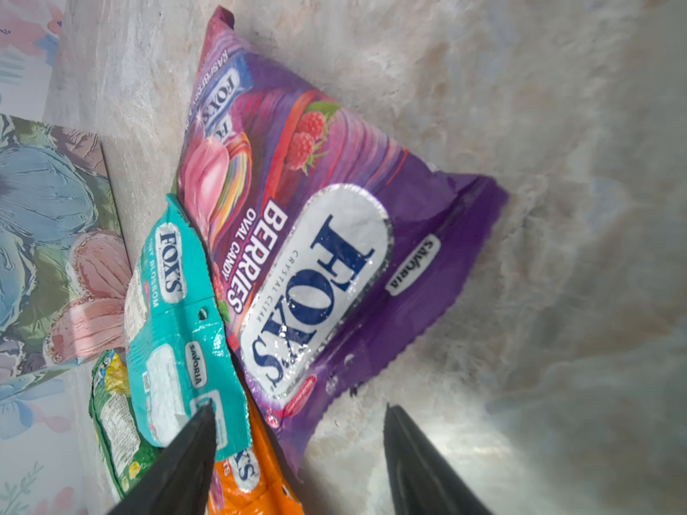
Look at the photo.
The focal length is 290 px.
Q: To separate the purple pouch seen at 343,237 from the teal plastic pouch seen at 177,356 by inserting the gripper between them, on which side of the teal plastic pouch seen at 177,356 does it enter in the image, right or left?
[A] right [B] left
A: A
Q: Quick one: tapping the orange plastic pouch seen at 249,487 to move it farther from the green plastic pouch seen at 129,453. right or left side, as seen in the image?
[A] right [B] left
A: B
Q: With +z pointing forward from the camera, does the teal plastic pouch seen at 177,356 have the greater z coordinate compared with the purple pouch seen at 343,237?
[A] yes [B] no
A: A
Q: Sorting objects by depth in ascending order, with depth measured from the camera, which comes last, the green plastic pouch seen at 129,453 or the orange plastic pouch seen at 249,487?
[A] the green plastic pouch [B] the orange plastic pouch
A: A
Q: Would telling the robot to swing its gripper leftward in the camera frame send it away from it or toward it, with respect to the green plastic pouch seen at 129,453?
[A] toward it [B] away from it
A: A
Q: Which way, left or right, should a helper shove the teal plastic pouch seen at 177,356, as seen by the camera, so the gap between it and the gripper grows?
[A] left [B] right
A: A
